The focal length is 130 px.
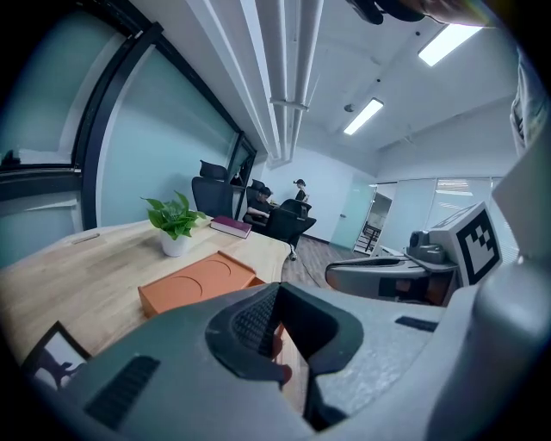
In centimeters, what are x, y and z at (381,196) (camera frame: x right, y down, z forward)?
(342.4, -74.3, 354.5)

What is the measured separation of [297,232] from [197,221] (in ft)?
3.07

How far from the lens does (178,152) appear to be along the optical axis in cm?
91.5

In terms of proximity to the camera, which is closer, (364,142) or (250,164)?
(250,164)

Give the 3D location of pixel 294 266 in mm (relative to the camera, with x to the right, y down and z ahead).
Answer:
(282, 772, 2051)

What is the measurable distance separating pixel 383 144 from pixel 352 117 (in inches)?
57.14

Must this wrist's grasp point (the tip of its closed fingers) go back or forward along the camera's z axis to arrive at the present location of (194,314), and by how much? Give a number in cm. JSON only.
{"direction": "back", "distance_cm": 6.0}

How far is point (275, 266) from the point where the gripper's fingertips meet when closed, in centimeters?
46.1

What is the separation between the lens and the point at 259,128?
1.65m

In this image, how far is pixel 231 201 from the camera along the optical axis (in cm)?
134.8

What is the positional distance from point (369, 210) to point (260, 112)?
3.88 metres

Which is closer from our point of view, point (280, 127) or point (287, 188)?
point (280, 127)

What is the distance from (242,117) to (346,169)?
3228 mm

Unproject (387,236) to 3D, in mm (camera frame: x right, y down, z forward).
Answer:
(2601, 397, 2498)

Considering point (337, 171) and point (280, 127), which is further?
point (337, 171)

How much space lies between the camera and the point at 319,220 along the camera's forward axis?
3.69 m

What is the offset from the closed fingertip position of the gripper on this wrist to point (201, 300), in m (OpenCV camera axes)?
(-0.152, 0.102, 0.097)

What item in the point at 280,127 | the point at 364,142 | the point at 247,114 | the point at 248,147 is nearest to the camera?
the point at 247,114

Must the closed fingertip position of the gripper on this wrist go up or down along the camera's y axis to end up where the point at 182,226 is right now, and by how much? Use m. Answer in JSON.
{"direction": "up", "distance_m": 0.033}

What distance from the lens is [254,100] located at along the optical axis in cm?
115.6

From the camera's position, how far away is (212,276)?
0.28 metres

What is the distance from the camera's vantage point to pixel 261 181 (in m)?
2.87

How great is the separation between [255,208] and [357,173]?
3272mm

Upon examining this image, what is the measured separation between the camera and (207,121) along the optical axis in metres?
1.07

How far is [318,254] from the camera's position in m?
2.86

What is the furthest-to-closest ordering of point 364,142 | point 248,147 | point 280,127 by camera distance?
point 364,142, point 248,147, point 280,127

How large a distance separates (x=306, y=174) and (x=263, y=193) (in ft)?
6.11
